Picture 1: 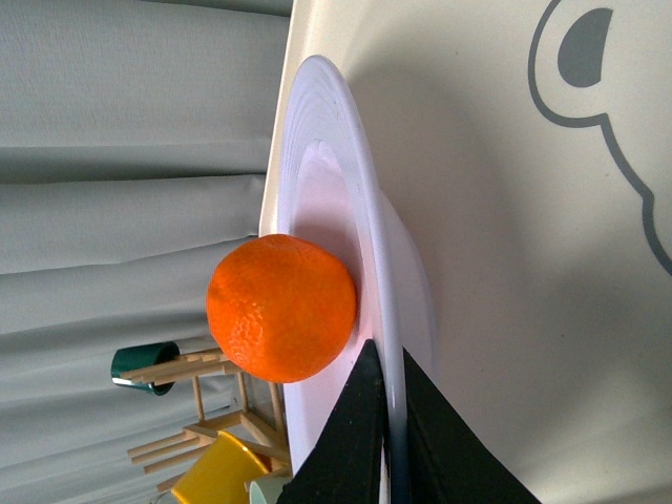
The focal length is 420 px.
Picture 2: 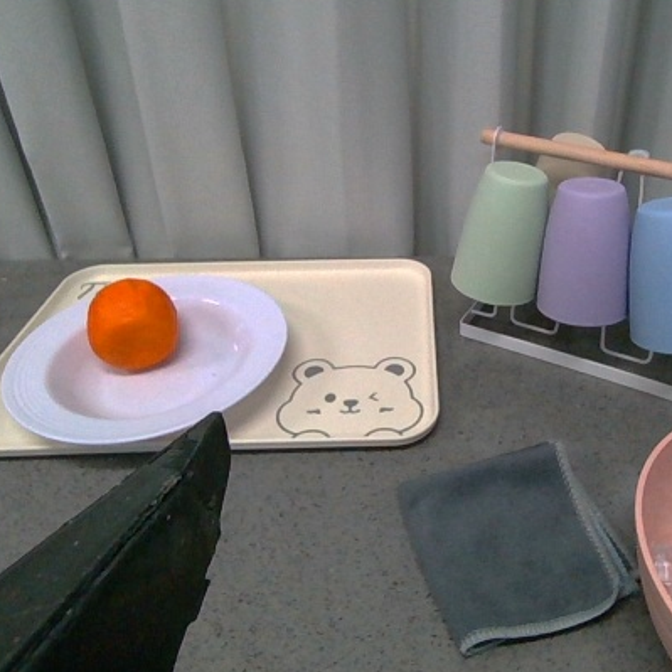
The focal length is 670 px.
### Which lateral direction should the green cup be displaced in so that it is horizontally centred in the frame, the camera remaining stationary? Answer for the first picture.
right

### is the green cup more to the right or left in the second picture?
right

